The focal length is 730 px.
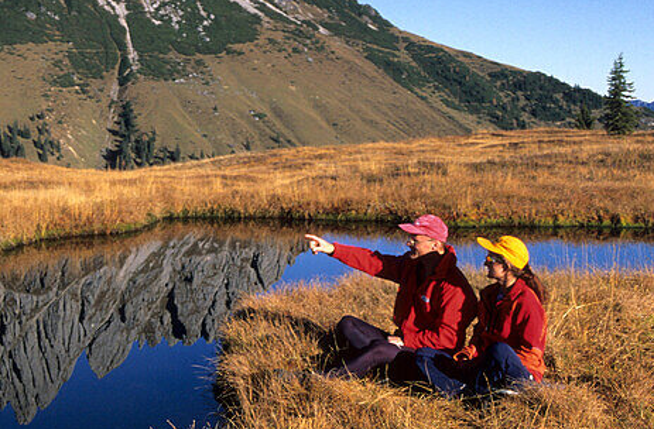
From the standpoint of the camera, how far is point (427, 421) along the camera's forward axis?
8.94 metres

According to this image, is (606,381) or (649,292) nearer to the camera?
(606,381)

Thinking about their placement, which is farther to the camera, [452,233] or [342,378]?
[452,233]

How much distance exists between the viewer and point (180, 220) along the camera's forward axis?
35.9m

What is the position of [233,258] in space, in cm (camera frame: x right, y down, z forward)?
(-354, 162, 2672)

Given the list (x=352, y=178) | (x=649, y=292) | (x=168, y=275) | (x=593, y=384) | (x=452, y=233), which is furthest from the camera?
(x=352, y=178)

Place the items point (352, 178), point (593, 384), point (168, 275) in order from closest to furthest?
1. point (593, 384)
2. point (168, 275)
3. point (352, 178)

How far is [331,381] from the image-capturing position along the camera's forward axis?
10.3 m

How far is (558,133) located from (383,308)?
7246 cm

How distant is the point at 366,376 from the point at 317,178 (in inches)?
1287

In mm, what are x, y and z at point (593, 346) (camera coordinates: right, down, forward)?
(3794, 1908, 12018)

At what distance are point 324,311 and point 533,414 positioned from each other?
660 centimetres

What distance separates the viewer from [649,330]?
13.1 metres

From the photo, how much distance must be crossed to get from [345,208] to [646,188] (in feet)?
44.6

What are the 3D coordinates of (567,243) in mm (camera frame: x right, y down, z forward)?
(8513, 956, 29429)

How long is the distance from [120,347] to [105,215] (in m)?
16.8

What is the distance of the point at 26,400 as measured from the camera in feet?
43.3

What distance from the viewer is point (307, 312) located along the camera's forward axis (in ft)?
49.4

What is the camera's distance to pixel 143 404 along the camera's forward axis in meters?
13.0

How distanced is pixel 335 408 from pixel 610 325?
5.81 m

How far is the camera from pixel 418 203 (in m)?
34.2

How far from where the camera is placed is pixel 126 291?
21641 mm

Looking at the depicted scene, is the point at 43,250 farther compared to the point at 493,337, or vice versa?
the point at 43,250
